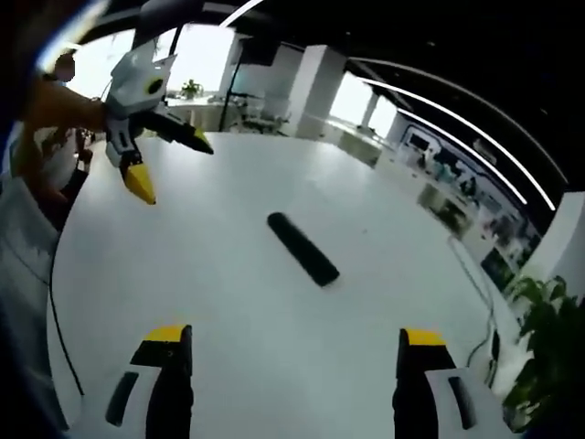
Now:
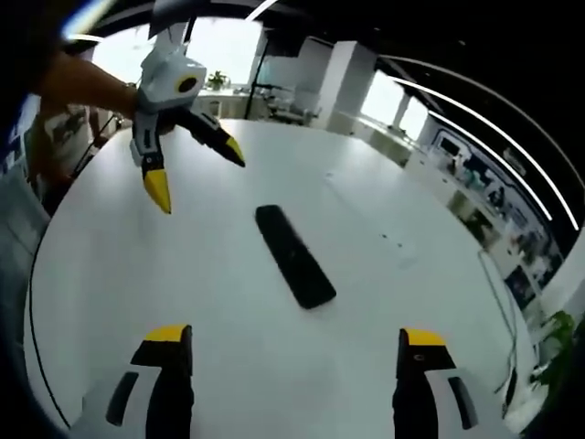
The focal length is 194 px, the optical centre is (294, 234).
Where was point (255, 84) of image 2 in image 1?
[230, 93]
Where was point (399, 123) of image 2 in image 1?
[368, 122]
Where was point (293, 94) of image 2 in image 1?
[264, 101]
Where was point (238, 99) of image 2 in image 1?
[212, 108]
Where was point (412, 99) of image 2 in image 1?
[381, 98]
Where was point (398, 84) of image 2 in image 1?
[366, 84]
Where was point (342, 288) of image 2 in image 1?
[340, 270]
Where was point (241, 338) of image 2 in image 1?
[280, 311]
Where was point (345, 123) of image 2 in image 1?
[315, 126]
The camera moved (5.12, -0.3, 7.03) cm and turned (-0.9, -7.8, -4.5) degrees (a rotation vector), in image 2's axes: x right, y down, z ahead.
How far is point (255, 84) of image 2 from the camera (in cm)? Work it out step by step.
In image 1: (230, 93)
Lens distortion: too large to triangulate
Depth by eye ~ 136.3 cm
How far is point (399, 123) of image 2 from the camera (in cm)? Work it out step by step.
In image 1: (368, 122)
Lens distortion: too large to triangulate
Depth by eye ~ 399.5 cm
